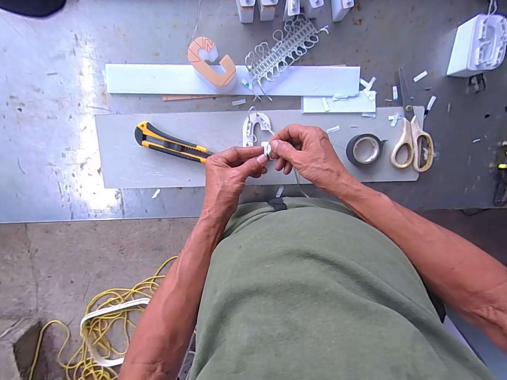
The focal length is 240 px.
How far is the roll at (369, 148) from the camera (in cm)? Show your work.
Endpoints: (345, 150), (382, 150)
Real size ~ 6.9 cm
Size in the image = 382 - 345 = 37 px
Distance = focal length * real size / size in the image = 240 * 6.9 / 37 = 44.8 cm
